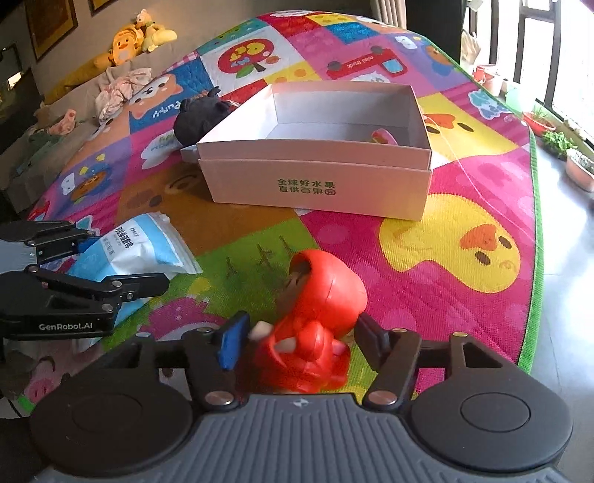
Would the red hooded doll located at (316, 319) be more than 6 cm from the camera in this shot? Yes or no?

Yes.

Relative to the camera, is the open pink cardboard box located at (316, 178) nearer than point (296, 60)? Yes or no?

Yes.

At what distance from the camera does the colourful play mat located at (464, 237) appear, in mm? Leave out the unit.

201

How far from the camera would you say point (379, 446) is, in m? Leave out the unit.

0.041

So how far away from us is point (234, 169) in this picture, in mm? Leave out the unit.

225

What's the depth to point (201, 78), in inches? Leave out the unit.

19.4

